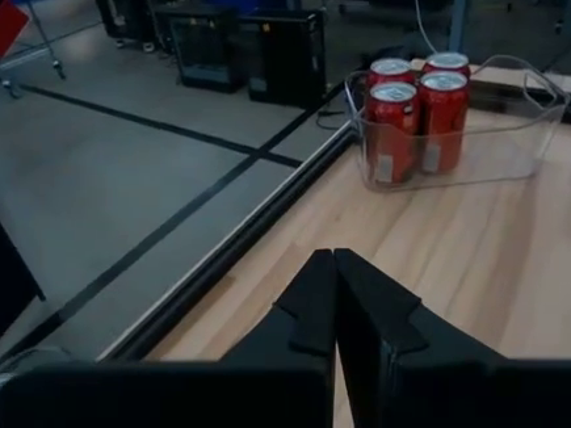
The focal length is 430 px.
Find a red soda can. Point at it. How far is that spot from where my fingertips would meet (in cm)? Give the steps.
Where the fingertips would meet: pixel (328, 270), depth ≈ 11.0 cm
Red soda can: pixel (445, 61), depth ≈ 56.7 cm
Ahead = object depth − fingertip depth = 56.7 − 11.0 = 45.7 cm
Right of the fingertips ≈ 19.9 cm
Down from the fingertips ≈ -19.9 cm
Distance = √(ahead² + right² + down²) = √(45.7² + 19.9² + (-19.9)²) = 53.7 cm
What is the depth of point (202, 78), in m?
3.17
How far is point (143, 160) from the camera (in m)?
2.43
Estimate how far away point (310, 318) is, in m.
0.07
